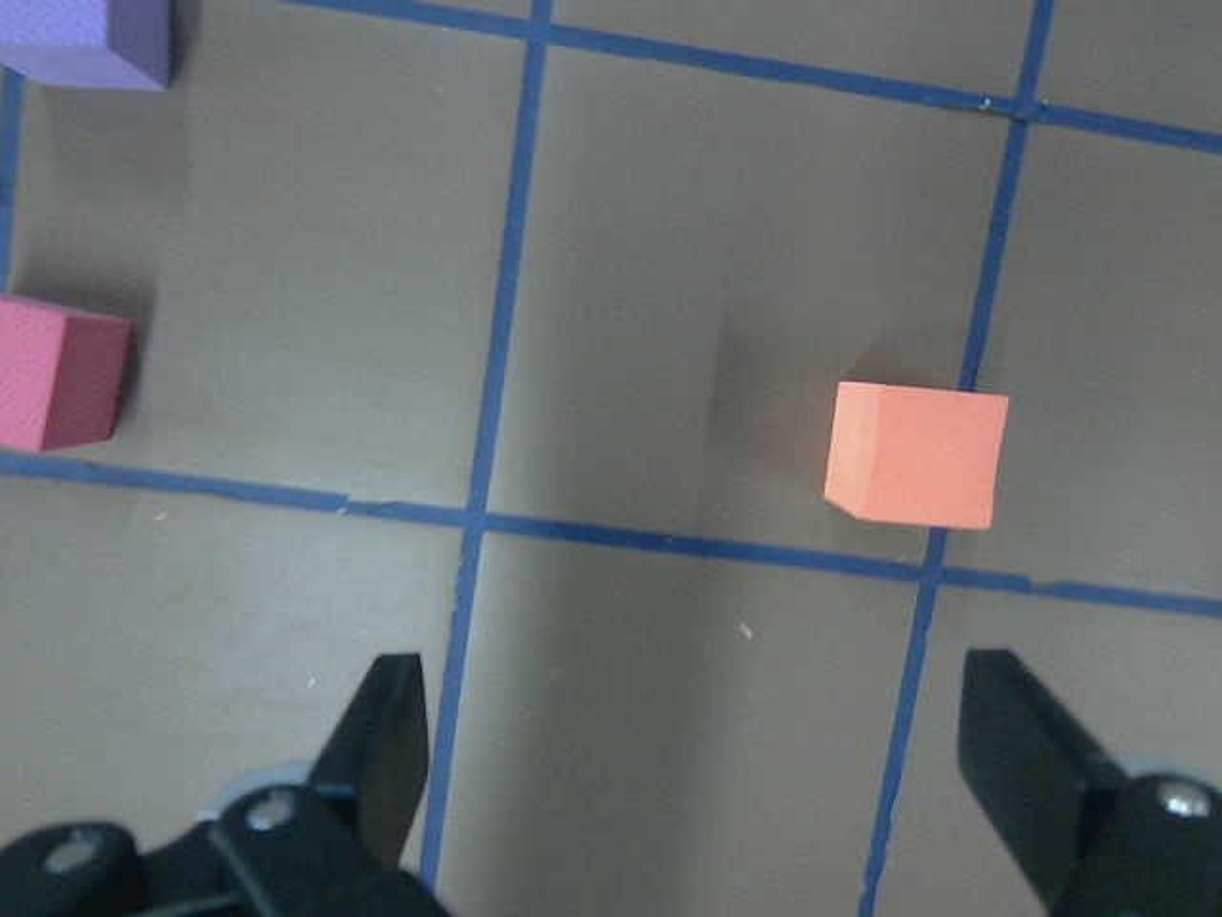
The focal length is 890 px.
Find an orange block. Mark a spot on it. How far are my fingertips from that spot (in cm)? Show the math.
Where the fingertips would meet: at (690, 672), depth: about 15.9 cm
Orange block: at (913, 449), depth: about 40.5 cm
Ahead = object depth - fingertip depth = 40.5 - 15.9 = 24.6 cm
Right of the fingertips: about 11.9 cm
Down from the fingertips: about -4.1 cm
Distance = sqrt(ahead^2 + right^2 + down^2) = sqrt(24.6^2 + 11.9^2 + (-4.1)^2) = 27.6 cm
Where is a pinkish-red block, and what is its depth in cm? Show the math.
Location: (62, 354)
Edge pixels: (65, 308), (65, 446)
Size in pixels = 446 - 308 = 138 px
Physical size: about 6.3 cm
Distance = focal length * physical size / size in pixels = 890 * 6.3 / 138 = 40.6 cm
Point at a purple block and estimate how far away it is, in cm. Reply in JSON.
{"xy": [62, 42], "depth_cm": 35.8}
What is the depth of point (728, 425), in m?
0.46
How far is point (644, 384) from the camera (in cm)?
45.1
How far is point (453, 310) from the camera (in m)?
0.44
